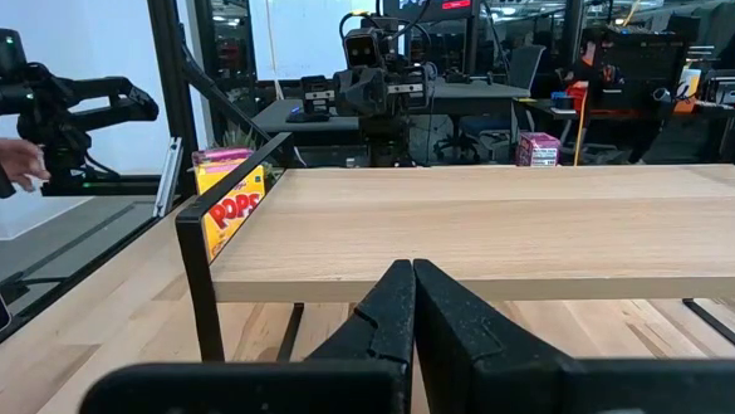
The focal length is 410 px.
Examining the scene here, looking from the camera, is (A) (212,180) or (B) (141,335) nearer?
(B) (141,335)

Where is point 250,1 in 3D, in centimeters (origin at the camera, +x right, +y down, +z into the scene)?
(-86.4, -151.6, 302.6)

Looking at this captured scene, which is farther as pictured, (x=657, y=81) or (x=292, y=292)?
(x=657, y=81)

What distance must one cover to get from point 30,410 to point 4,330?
0.13m

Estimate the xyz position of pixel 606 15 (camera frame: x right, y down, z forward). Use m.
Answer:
(2.100, -1.680, 3.509)

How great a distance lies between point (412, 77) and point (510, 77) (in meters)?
2.95

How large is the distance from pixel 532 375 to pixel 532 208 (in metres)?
0.24

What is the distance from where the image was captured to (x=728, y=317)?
391 mm

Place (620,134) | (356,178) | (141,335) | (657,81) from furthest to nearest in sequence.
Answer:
(620,134)
(657,81)
(141,335)
(356,178)

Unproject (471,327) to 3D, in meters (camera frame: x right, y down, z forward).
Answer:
(0.018, 0.020, 0.068)

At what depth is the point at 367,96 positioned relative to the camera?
21.33 inches

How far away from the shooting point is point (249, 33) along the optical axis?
3218 millimetres

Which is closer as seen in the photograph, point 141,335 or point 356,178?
point 356,178

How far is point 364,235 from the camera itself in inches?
9.09

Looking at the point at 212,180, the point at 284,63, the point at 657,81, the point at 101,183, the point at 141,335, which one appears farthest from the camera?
the point at 284,63

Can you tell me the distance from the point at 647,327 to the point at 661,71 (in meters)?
2.52

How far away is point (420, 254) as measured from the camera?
20.7 cm

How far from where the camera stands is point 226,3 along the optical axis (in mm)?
3331

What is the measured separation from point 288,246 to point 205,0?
3.79 m

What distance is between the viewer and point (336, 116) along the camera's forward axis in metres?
1.14

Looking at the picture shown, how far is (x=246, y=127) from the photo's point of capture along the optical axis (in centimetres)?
73.8

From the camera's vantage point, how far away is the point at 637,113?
7.712ft

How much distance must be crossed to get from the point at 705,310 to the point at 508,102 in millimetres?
856
